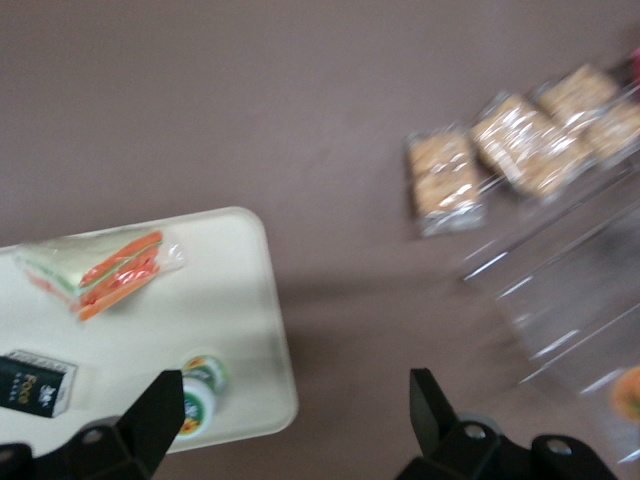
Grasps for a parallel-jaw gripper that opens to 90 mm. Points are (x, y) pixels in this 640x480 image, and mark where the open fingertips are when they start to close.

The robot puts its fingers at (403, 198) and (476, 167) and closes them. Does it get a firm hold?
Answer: Yes

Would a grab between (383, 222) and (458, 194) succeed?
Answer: No

